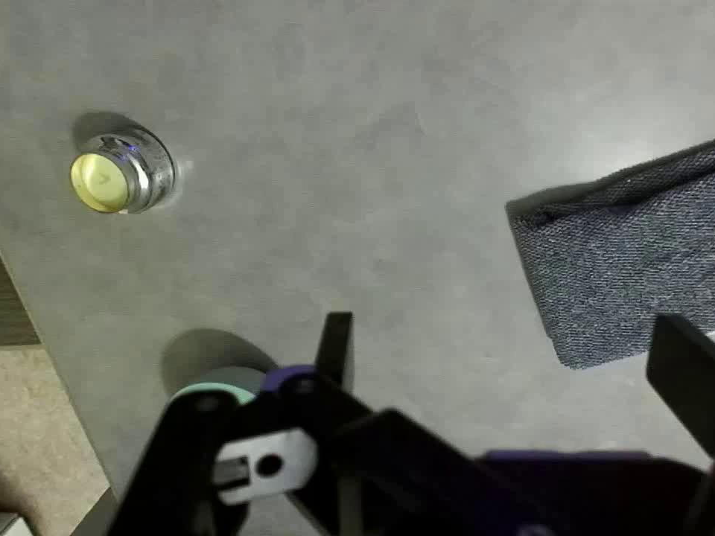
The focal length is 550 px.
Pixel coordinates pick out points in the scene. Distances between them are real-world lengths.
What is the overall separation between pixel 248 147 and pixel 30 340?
1.609 meters

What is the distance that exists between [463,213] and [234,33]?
0.260 metres

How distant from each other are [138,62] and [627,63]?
1.421 ft

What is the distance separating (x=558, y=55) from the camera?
43.6 cm

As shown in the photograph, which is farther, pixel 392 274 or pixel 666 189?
pixel 392 274

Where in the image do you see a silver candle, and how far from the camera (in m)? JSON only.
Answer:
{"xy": [142, 170], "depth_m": 0.527}

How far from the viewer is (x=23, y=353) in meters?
1.889

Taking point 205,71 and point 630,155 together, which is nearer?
point 630,155

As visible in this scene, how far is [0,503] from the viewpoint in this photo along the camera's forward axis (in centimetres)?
230.6

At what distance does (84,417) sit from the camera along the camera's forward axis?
30.20 inches

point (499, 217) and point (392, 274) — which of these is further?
point (392, 274)

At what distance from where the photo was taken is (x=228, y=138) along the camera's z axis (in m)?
0.538

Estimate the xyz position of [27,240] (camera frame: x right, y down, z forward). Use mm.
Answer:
(-372, -31, 654)

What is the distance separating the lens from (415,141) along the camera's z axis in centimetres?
49.5

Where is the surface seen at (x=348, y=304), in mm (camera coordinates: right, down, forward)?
(-9, 40, 587)

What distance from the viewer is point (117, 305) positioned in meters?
0.665

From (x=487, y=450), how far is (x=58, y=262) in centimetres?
54.1

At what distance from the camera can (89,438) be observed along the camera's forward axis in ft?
2.570
